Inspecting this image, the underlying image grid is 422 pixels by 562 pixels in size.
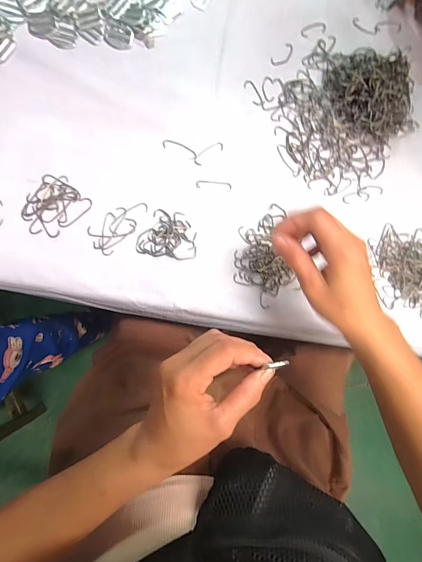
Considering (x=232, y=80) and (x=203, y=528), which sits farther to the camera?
(x=232, y=80)

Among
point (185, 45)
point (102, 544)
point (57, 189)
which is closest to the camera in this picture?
point (102, 544)

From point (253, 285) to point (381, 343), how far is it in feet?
0.486

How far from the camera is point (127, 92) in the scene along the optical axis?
365mm

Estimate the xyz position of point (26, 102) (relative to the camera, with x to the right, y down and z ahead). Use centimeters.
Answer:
(-20.9, -20.3, 34.9)

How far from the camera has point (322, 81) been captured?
0.396 meters

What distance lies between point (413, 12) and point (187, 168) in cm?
39.2

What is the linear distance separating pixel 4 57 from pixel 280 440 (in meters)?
0.559

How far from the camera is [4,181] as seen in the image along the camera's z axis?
0.334 m

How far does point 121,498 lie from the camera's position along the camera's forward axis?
8.87 inches

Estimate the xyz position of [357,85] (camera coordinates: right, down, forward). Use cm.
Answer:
(17.7, -23.7, 37.2)

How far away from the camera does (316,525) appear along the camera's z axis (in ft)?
0.856

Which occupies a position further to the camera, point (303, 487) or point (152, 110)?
point (152, 110)

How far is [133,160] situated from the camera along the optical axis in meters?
0.357

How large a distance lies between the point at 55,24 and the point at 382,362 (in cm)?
49.7

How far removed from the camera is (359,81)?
1.216 ft

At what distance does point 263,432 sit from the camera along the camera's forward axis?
410mm

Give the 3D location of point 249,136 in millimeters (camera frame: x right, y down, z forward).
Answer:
(47, -178, 380)

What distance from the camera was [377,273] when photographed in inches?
15.19

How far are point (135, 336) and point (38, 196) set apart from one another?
20.0 cm

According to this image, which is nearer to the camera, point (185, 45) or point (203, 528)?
point (203, 528)

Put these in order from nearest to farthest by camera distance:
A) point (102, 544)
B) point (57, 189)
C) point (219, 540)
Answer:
point (219, 540) → point (102, 544) → point (57, 189)

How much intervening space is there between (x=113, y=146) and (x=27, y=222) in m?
0.129
